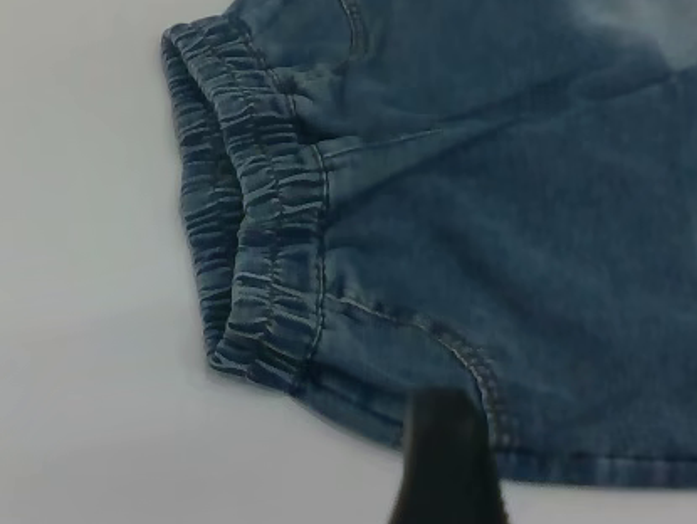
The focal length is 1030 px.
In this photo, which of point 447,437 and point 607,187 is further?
point 607,187

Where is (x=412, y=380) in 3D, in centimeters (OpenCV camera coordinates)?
(2.7, 5.1, 44.8)

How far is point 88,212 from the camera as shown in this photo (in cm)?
49.4

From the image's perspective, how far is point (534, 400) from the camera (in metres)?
0.449

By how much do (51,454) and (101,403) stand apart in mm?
30

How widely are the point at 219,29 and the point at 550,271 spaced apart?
22.6 centimetres

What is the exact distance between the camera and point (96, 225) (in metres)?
0.490

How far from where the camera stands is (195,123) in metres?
0.523

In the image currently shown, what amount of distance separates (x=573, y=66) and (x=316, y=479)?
27.5 centimetres

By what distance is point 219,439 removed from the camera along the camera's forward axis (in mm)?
435

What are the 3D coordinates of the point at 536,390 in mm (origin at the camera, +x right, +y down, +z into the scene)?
(81, 55, 452)

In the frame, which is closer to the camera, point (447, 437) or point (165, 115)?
point (447, 437)

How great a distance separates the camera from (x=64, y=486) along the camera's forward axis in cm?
41.5

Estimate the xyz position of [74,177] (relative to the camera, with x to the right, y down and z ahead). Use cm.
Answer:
(-13.6, -4.2, 50.6)

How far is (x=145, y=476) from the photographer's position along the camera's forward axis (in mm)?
422

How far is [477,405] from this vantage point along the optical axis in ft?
1.460

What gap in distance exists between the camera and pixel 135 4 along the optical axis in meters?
0.581

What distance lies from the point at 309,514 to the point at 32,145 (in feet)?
0.777

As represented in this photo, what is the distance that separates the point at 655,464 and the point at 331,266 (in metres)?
0.162

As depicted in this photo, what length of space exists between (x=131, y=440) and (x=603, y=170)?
0.877 ft
